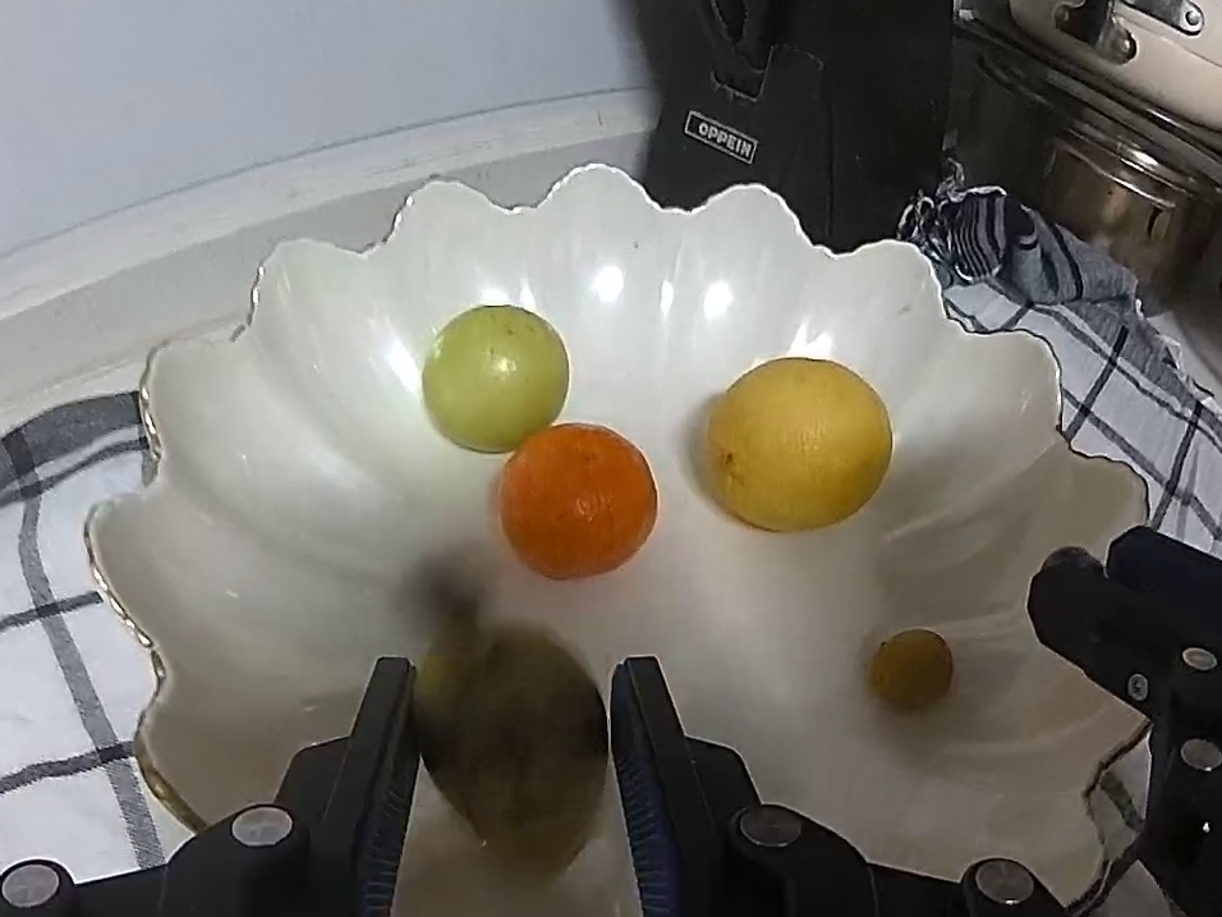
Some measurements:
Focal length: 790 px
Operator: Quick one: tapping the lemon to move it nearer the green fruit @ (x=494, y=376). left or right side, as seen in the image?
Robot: right
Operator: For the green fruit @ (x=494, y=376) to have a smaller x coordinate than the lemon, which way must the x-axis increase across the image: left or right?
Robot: right
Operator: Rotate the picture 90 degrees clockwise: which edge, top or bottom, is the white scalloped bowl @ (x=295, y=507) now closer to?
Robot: top
